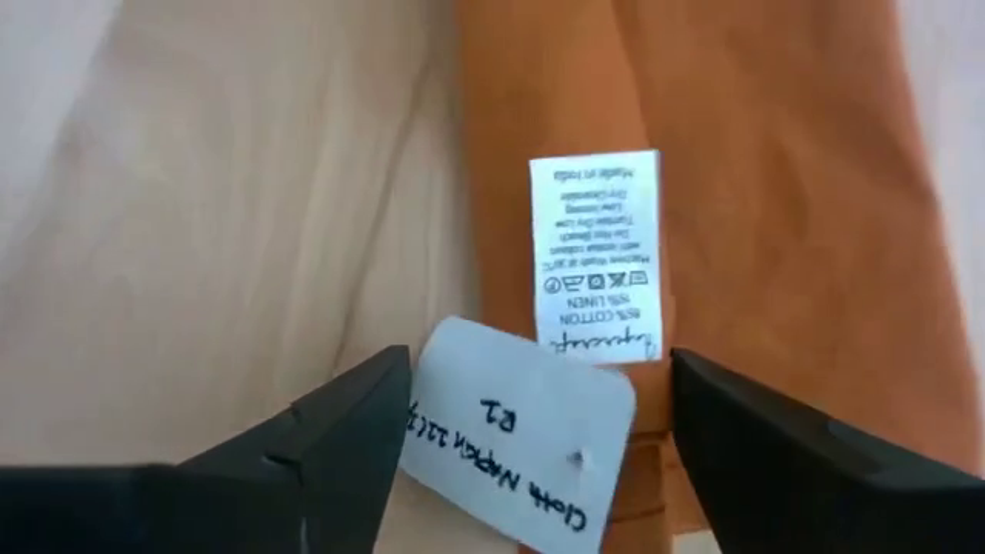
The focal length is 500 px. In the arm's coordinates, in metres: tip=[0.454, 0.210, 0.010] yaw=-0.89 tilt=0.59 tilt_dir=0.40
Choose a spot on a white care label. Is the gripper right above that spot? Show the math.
White care label: at (594, 253)
Going straight down, the gripper lands at: (542, 362)
Error right in the image ≈ 0.008 m
Error up in the image ≈ 0.021 m
Image right, in the arm's axes = (cos(yaw), sin(yaw)) = (cos(-0.89), sin(-0.89)) = (0.629, -0.777)
Image up, in the arm's axes = (-sin(yaw), cos(yaw)) = (0.777, 0.629)
Move = error right × image right + error up × image up = 0.008 × (0.629, -0.777) + 0.021 × (0.777, 0.629) = (0.021, 0.007) m
Goal = tip + move = (0.454, 0.210) + (0.021, 0.007) = (0.475, 0.217) m
Distance to move = √(0.021² + 0.007²) = 0.022 m
Lined up (within 0.02 m)? 0.022 ≥ 0.02, so no
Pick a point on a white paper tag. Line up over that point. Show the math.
White paper tag: at (524, 447)
Going straight down, the gripper lands at: (542, 362)
Error right in the image ≈ -0.007 m
Error up in the image ≈ -0.016 m
Image right, in the arm's axes = (cos(yaw), sin(yaw)) = (cos(-0.89), sin(-0.89)) = (0.629, -0.777)
Image up, in the arm's axes = (-sin(yaw), cos(yaw)) = (0.777, 0.629)
Move = error right × image right + error up × image up = -0.007 × (0.629, -0.777) + (-0.016) × (0.777, 0.629) = (-0.017, -0.005) m
Goal = tip + move = (0.454, 0.210) + (-0.017, -0.005) = (0.437, 0.205) m
Distance to move = √((-0.017)² + (-0.005)²) = 0.018 m
Already lined up (within 0.02 m)? 0.018 < 0.02, so yes
